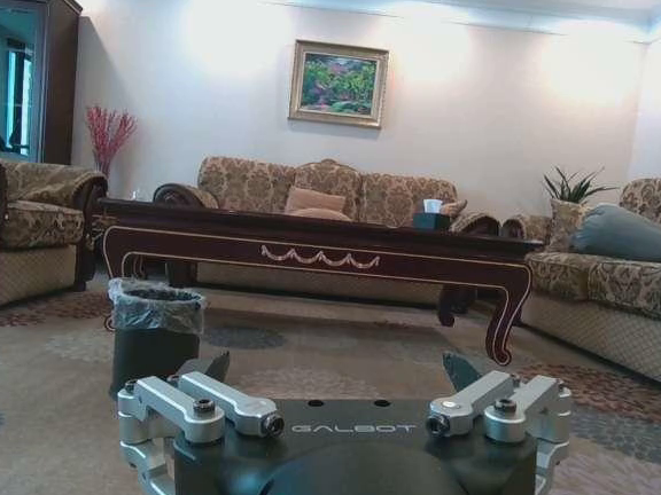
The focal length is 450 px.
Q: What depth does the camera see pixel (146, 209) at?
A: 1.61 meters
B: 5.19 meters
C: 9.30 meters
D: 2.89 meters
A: A
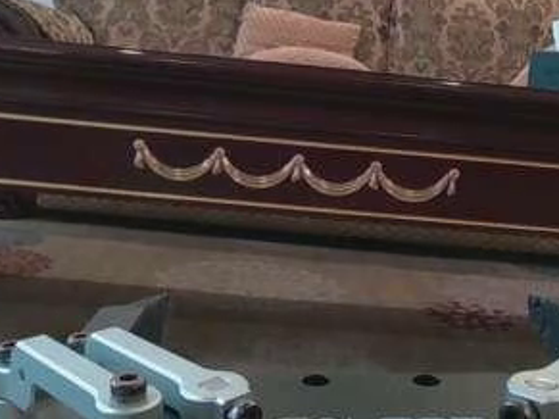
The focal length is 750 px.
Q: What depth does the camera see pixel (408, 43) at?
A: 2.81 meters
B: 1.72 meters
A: A
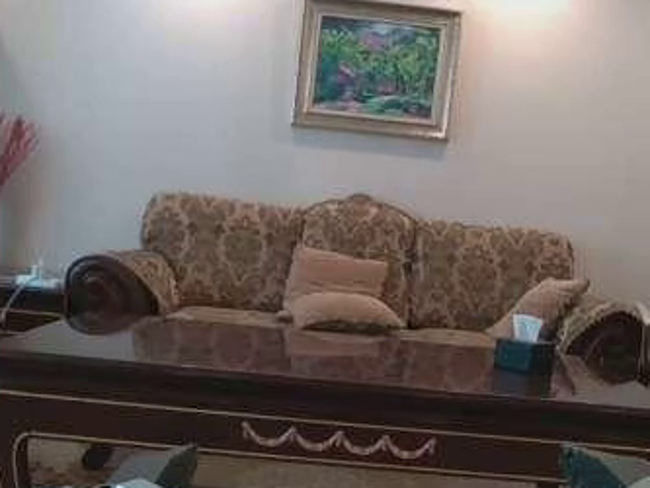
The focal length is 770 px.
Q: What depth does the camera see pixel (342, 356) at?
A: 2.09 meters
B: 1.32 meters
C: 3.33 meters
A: A
